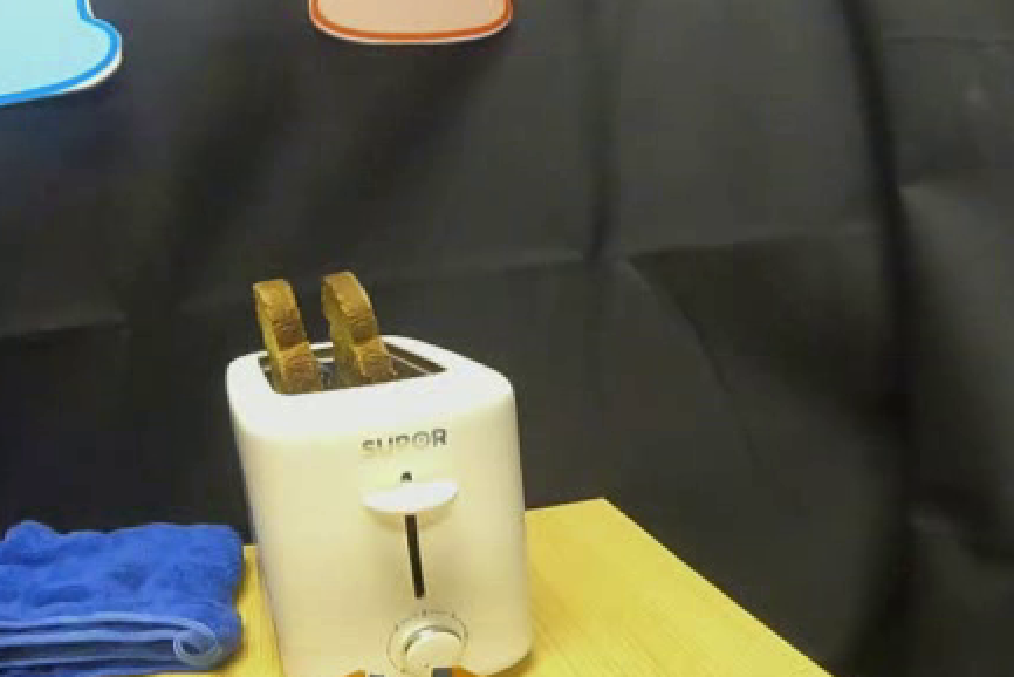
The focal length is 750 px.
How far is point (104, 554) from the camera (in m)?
0.462
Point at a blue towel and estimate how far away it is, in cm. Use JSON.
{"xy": [48, 610], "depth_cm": 37.6}
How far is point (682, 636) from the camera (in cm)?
34.9
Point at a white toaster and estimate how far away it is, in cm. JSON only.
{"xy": [380, 462], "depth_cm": 30.3}
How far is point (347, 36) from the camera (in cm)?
51.2
